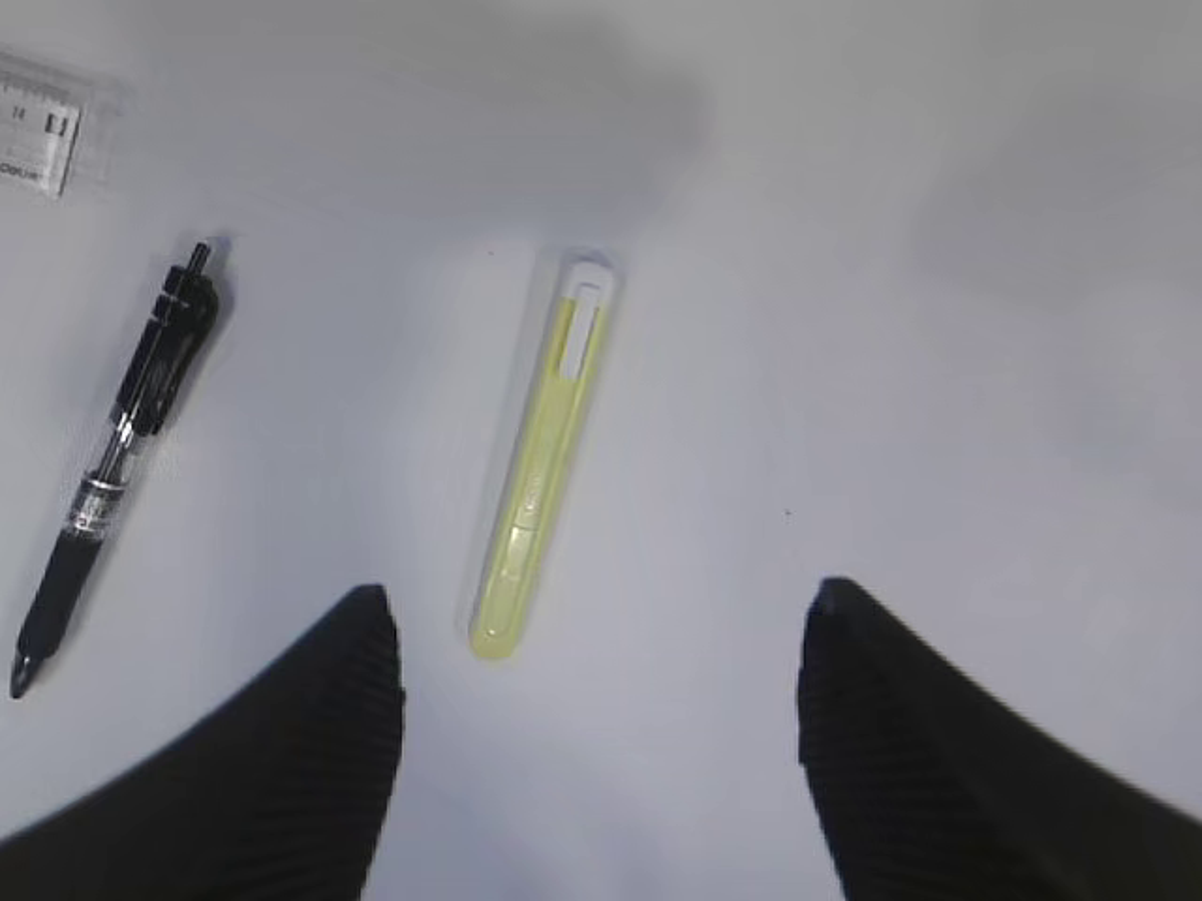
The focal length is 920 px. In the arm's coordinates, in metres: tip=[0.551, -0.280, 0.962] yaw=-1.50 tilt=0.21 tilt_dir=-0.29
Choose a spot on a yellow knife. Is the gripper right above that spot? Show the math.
Yellow knife: at (541, 479)
Spot straight below the gripper: (545, 376)
Error right in the picture: about -0.001 m
Error up in the picture: about -0.032 m
Picture right, in the arm's axes = (cos(yaw), sin(yaw)) = (cos(-1.50), sin(-1.50)) = (0.071, -0.997)
Picture up, in the arm's axes = (-sin(yaw), cos(yaw)) = (0.997, 0.071)
Move = error right * picture right + error up * picture up = -0.001 * (0.071, -0.997) + (-0.032) * (0.997, 0.071) = (-0.032, -0.001) m
Target = tip + move = (0.551, -0.280) + (-0.032, -0.001) = (0.519, -0.281) m
Length of the move = sqrt((-0.032)^2 + (-0.001)^2) = 0.032 m
Lined up (within 0.02 m)? 0.032 >= 0.02, so no
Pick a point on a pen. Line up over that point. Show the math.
Pen: at (123, 460)
Spot straight below the gripper: (545, 376)
Error right in the picture: about -0.123 m
Error up in the picture: about -0.022 m
Picture right, in the arm's axes = (cos(yaw), sin(yaw)) = (cos(-1.50), sin(-1.50)) = (0.071, -0.997)
Picture up, in the arm's axes = (-sin(yaw), cos(yaw)) = (0.997, 0.071)
Move = error right * picture right + error up * picture up = -0.123 * (0.071, -0.997) + (-0.022) * (0.997, 0.071) = (-0.031, 0.121) m
Target = tip + move = (0.551, -0.280) + (-0.031, 0.121) = (0.520, -0.159) m
Length of the move = sqrt((-0.031)^2 + 0.121^2) = 0.125 m
Lined up already (within 0.02 m)? 0.125 >= 0.02, so no
